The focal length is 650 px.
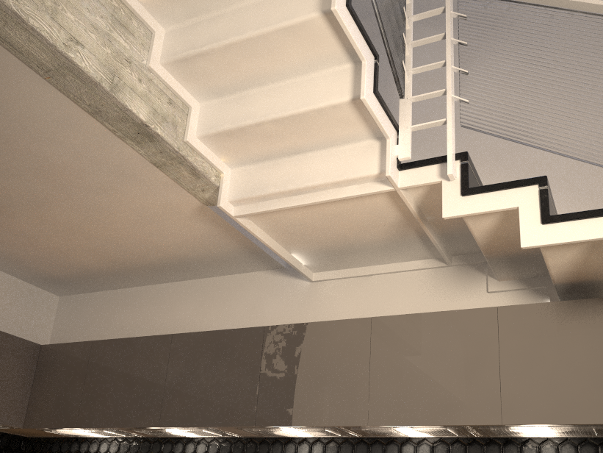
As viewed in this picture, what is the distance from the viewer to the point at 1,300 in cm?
432

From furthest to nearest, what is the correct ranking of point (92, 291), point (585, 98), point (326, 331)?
point (92, 291) → point (326, 331) → point (585, 98)

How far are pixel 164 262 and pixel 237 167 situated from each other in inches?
45.4

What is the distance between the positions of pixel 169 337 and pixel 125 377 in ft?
1.15

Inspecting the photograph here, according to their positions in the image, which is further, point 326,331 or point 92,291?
point 92,291

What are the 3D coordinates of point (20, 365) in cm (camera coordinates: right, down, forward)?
(-172, 85, 395)

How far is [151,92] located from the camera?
2720 mm

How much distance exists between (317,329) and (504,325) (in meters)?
0.92

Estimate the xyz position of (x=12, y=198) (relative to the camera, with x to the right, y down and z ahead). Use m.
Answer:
(-1.47, -0.14, 3.37)

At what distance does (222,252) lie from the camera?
3.80 metres

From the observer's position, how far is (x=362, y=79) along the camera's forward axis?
255 centimetres

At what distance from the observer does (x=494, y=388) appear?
2.73 meters

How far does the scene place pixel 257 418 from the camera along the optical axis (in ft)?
10.5

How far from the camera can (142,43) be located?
8.92ft

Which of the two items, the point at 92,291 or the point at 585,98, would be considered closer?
the point at 585,98

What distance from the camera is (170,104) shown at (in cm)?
283

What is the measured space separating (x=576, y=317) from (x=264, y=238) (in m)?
1.53

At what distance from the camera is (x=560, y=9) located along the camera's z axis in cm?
270

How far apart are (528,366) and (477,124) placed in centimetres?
103

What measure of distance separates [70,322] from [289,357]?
2.07 m

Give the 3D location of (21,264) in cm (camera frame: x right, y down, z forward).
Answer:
(-180, 25, 421)

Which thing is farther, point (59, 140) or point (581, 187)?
point (581, 187)

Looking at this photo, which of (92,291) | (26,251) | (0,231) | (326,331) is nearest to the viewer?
(326,331)
